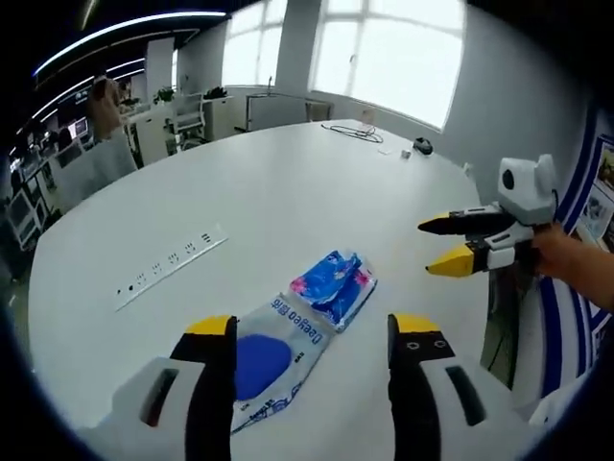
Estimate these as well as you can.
**Question:** Let me know the depth of the surface at (382, 279). Reply in plain English.
**Answer:** The surface at (382, 279) sits about 0.367 metres away.

**Question:** Does the surface at (325, 103) fall at a range of less than 4 metres from the camera?
**Answer:** Yes.

**Question:** Depth reading at the surface at (269, 355)? Reply in plain English.
**Answer:** 0.226 metres from the camera.

**Question:** How far off is the surface at (325, 103) from the surface at (387, 373)? Reply in plain English.
**Answer:** Estimated: 2.516 metres.

**Question:** Tell me the distance between the surface at (258, 261) and the surface at (382, 279). Reply in plain English.
**Answer:** They're about 0.237 metres apart.

**Question:** distance from camera to the surface at (422, 232)? Reply in plain English.
**Answer:** 0.496 metres, roughly.

